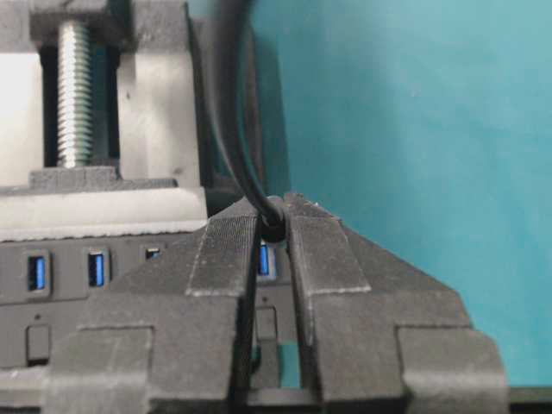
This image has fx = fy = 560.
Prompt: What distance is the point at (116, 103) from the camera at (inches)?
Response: 10.3

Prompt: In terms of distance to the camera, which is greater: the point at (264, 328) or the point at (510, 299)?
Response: point at (510, 299)

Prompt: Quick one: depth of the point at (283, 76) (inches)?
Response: 11.4

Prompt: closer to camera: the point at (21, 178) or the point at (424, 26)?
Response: point at (21, 178)

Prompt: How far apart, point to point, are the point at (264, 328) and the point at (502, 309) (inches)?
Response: 5.6

